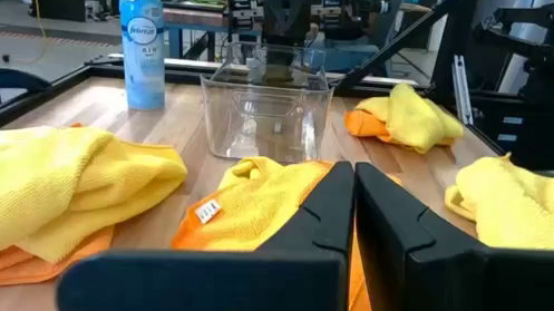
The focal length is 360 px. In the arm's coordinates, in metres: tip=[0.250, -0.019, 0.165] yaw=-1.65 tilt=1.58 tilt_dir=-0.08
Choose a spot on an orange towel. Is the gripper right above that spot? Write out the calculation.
Orange towel: at (10, 266)
Where the gripper would land: below the picture
Error right in the picture ~ -0.234 m
Error up in the picture ~ 0.121 m
Picture right, in the arm's axes = (cos(yaw), sin(yaw)) = (cos(-1.65), sin(-1.65)) = (-0.079, -0.997)
Picture up, in the arm's axes = (-sin(yaw), cos(yaw)) = (0.997, -0.079)
Move = error right * picture right + error up * picture up = -0.234 * (-0.079, -0.997) + 0.121 * (0.997, -0.079) = (0.139, 0.224) m
Target = tip + move = (0.250, -0.019) + (0.139, 0.224) = (0.389, 0.205) m
Distance to move = sqrt(0.139**2 + 0.224**2) = 0.264 m
Lined up (within 0.02 m)? 0.264 >= 0.02, so no
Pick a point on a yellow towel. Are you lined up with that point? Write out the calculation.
Yellow towel: at (535, 211)
Where the gripper would land: below the picture
Error right in the picture ~ 0.191 m
Error up in the picture ~ 0.178 m
Picture right, in the arm's axes = (cos(yaw), sin(yaw)) = (cos(-1.65), sin(-1.65)) = (-0.079, -0.997)
Picture up, in the arm's axes = (-sin(yaw), cos(yaw)) = (0.997, -0.079)
Move = error right * picture right + error up * picture up = 0.191 * (-0.079, -0.997) + 0.178 * (0.997, -0.079) = (0.162, -0.204) m
Target = tip + move = (0.250, -0.019) + (0.162, -0.204) = (0.412, -0.223) m
Distance to move = sqrt(0.162**2 + (-0.204)**2) = 0.260 m
Lined up (within 0.02 m)? 0.260 >= 0.02, so no
